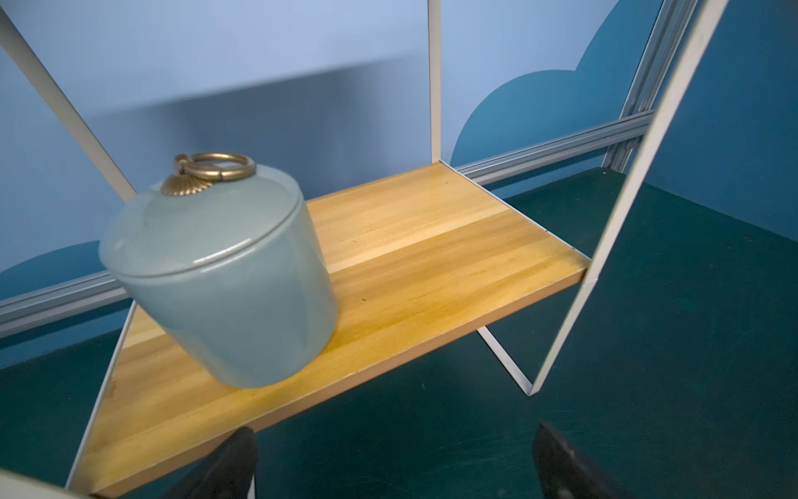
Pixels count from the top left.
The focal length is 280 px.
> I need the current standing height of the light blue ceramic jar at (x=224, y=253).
3.6 inches.
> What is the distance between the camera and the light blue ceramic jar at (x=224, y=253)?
3.7 inches.
